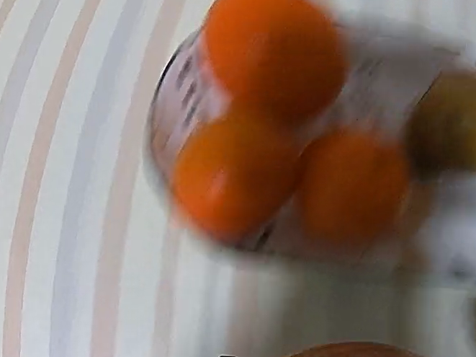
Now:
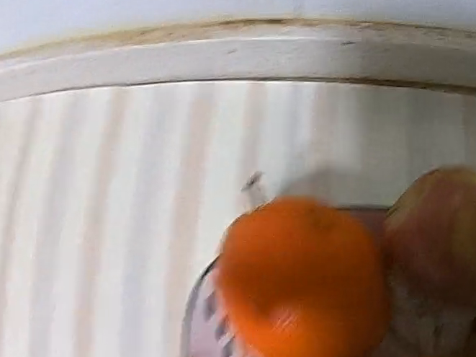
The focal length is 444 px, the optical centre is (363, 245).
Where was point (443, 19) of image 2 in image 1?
out of view
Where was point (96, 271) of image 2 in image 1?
[73, 61]
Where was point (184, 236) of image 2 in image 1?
[163, 35]
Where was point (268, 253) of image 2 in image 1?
[255, 1]
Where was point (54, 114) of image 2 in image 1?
out of view
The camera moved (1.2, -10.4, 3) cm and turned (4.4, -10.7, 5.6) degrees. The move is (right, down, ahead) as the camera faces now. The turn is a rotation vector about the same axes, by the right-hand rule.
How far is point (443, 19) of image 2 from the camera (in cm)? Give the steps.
In image 1: out of view, so can't triangulate
Depth: about 23.7 cm
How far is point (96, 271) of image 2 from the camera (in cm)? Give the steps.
In image 1: (73, 61)
Lens distortion: too large to triangulate
Depth: about 24.6 cm
